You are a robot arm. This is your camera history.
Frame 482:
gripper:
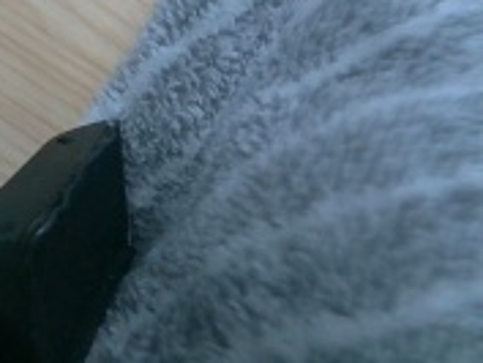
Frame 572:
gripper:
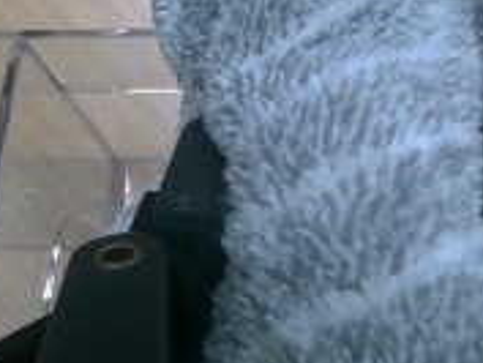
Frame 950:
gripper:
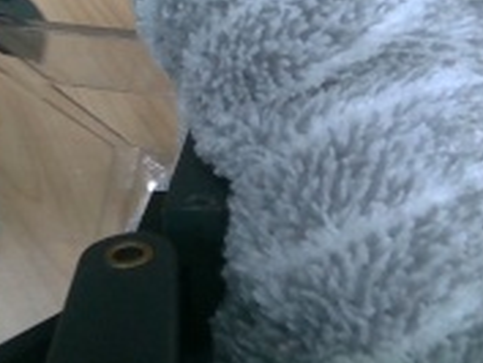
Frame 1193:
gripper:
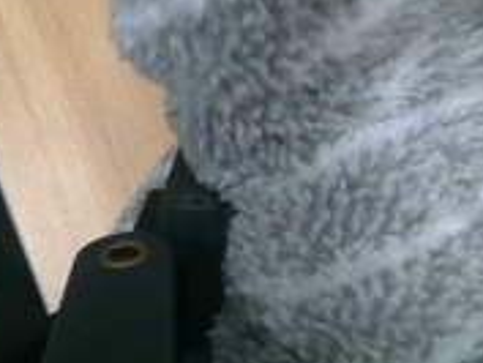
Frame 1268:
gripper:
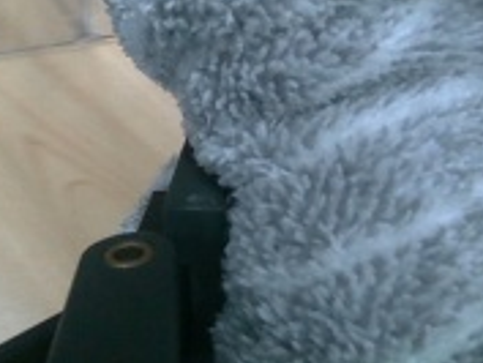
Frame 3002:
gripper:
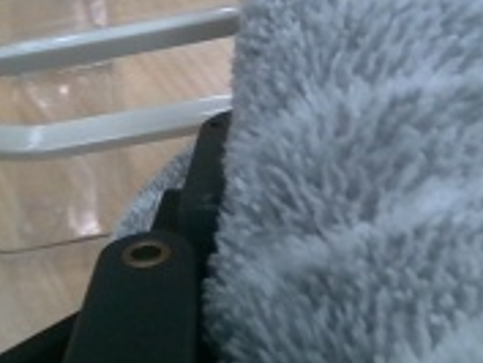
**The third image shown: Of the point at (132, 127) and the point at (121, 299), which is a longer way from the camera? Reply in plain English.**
My answer is the point at (132, 127).

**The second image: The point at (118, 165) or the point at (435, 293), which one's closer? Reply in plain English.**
Closer: the point at (435, 293)

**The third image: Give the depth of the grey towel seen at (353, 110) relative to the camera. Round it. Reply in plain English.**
7 cm, roughly.

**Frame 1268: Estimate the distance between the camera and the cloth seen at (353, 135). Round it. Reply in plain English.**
The camera is 7 cm from the cloth seen at (353, 135).

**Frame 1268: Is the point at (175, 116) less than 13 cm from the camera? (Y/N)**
N

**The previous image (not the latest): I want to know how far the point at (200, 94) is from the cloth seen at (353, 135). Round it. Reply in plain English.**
The distance is about 2 cm.

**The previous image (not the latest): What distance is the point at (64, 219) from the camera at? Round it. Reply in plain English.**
Around 26 cm.

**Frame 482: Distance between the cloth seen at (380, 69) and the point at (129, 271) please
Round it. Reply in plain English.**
About 5 cm.

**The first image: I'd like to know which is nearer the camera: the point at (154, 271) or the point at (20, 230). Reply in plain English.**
the point at (20, 230)

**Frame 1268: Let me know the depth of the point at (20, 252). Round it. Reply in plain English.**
That's 26 cm.

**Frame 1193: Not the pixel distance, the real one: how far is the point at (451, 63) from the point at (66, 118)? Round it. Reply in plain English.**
Around 15 cm.

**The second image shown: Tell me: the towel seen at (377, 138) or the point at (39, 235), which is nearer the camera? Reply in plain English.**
The towel seen at (377, 138) is closer.

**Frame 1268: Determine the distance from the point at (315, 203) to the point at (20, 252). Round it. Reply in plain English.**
Best guess: 22 cm.

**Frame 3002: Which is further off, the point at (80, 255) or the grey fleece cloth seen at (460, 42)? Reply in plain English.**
I'd go with the point at (80, 255).

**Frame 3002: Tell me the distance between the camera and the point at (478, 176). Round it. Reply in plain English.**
The point at (478, 176) sits about 7 cm away.

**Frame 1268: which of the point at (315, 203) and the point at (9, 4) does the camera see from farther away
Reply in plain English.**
It would be the point at (9, 4).

